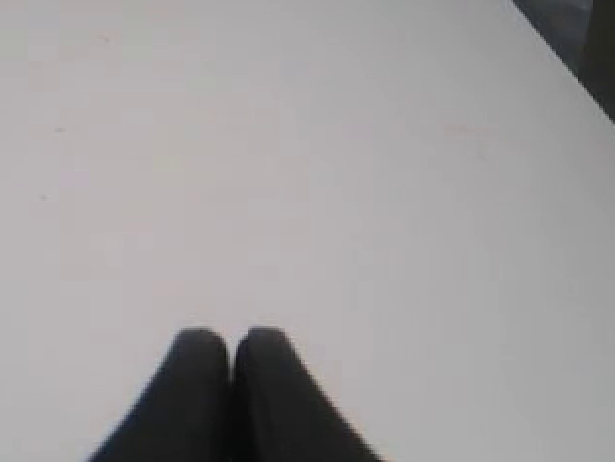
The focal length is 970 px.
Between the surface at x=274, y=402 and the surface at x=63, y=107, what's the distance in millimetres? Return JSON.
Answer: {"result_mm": 444}
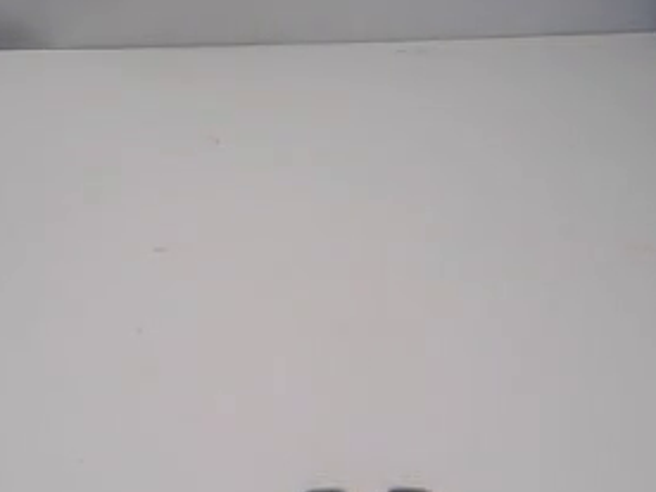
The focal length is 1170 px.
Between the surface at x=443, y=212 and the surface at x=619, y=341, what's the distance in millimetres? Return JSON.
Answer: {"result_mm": 117}
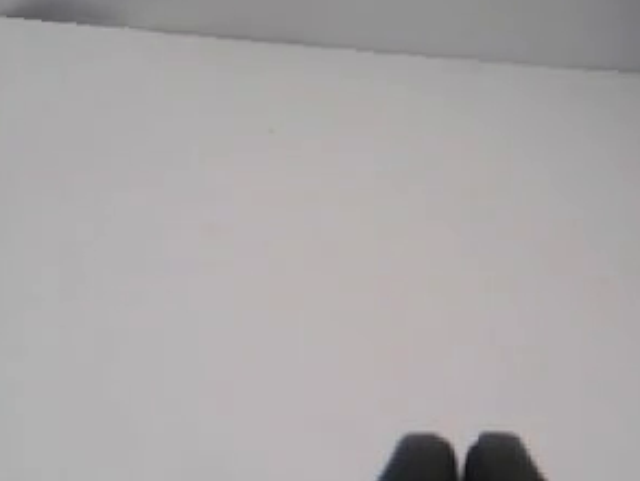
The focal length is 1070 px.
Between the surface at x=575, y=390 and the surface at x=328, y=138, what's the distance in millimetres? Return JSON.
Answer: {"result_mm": 231}
